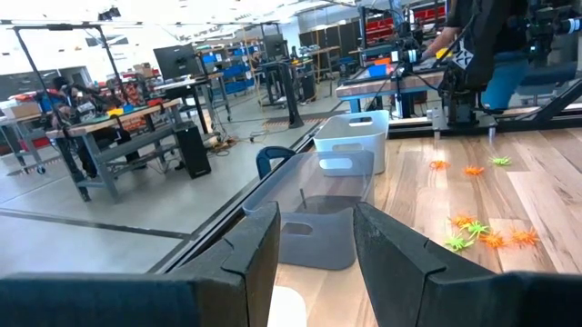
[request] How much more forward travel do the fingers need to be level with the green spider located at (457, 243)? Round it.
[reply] 20 cm
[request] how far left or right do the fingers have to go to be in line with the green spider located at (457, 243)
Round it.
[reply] Right by 18 cm
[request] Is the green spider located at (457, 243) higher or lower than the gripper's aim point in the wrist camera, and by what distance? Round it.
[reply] Down by 15 cm
